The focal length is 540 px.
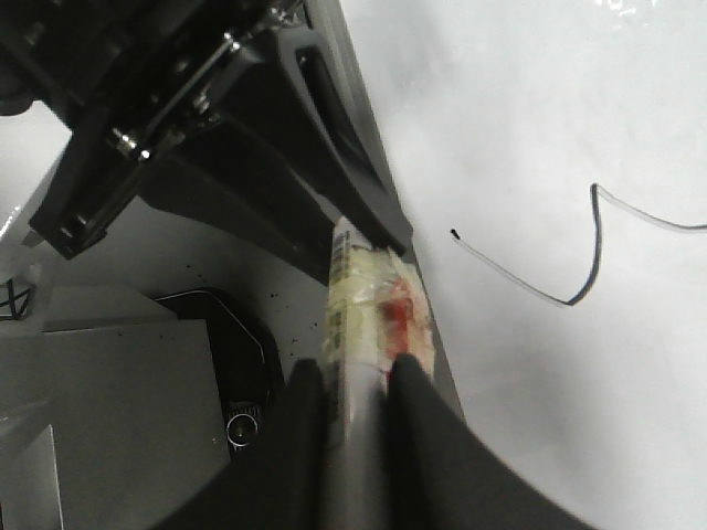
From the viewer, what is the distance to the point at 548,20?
0.21 metres

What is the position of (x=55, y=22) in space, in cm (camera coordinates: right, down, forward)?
(-8.0, -6.1, 14.5)

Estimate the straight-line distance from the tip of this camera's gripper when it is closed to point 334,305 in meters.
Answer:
0.02

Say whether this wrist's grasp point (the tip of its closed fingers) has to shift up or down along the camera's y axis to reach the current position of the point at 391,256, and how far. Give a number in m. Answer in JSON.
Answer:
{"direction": "up", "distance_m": 0.031}

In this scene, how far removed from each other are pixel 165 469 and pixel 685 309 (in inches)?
26.62

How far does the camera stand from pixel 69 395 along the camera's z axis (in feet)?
1.86

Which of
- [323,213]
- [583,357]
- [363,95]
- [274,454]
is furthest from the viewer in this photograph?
[363,95]

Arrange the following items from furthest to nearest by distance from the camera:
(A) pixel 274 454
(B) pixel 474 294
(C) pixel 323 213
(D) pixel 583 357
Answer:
(B) pixel 474 294, (D) pixel 583 357, (C) pixel 323 213, (A) pixel 274 454

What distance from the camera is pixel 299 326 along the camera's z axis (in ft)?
4.06

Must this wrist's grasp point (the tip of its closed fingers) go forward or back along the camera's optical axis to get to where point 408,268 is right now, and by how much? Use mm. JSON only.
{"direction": "forward", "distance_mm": 31}

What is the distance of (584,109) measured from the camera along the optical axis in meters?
0.20

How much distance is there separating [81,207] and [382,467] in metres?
0.14

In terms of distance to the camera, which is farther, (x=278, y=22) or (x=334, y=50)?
(x=334, y=50)

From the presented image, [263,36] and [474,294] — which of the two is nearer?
[263,36]

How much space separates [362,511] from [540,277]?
0.15 metres

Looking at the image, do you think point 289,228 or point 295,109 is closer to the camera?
point 295,109

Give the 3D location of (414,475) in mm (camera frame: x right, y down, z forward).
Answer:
(8, 31, 76)

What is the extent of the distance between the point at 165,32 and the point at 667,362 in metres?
0.18

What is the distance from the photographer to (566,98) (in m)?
0.21

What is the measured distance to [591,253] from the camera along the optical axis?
0.660 ft

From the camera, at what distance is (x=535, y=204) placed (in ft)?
0.71

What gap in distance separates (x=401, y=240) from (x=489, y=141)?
0.10 m

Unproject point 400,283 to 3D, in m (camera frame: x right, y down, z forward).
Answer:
(0.011, 0.008, 0.137)

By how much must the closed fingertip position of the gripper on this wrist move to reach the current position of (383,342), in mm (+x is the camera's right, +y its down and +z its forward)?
(5, -13, -2)

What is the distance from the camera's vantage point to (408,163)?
258 mm

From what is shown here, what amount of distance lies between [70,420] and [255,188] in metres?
0.51

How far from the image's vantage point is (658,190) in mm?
186
